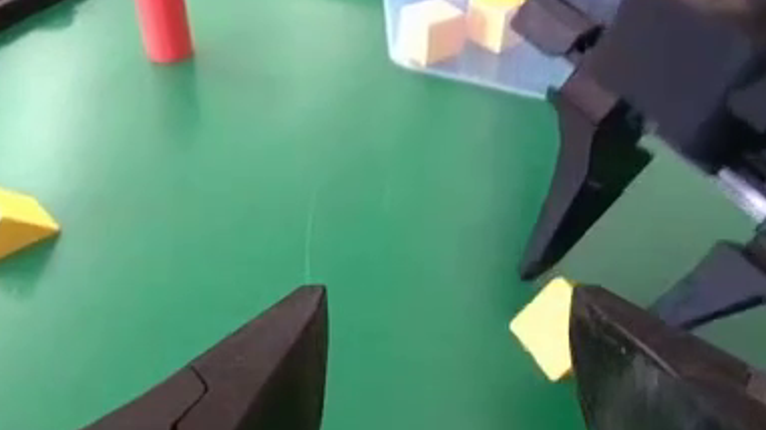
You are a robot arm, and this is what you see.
Straight-line range from the fingertips to the yellow cube at column 429, row 27: 32 cm.
